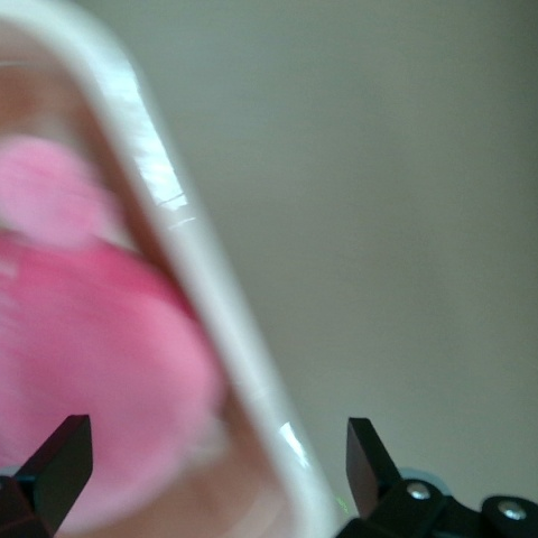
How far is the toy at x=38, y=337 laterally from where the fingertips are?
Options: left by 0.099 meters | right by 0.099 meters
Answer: left by 0.099 meters
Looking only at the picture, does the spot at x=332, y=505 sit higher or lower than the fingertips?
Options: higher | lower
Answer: lower
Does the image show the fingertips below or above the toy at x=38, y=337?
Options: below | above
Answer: below
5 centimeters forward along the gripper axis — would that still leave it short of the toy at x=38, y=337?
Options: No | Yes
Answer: Yes
